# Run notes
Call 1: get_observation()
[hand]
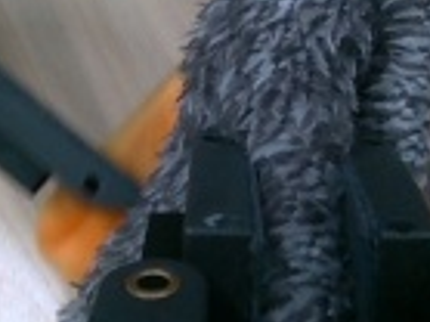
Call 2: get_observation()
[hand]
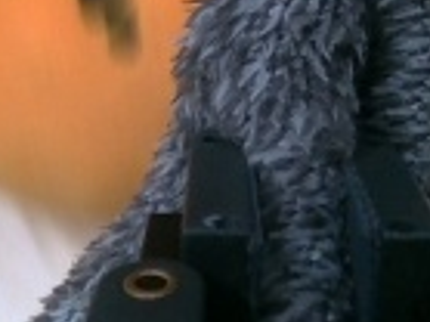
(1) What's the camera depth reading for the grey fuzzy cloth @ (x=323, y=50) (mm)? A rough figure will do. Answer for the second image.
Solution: 96 mm
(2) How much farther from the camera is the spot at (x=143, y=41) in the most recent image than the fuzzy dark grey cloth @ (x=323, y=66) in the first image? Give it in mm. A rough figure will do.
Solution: 37 mm
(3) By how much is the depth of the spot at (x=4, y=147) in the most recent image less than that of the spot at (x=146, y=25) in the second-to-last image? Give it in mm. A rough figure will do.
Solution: 99 mm
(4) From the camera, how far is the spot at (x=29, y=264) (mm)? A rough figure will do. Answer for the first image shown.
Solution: 212 mm
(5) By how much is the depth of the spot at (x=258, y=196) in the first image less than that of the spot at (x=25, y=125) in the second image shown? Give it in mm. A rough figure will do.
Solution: 63 mm
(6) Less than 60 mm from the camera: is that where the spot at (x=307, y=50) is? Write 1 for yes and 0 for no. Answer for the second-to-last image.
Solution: 0
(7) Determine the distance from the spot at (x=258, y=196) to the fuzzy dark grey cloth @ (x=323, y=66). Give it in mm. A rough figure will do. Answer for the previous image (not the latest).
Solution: 23 mm
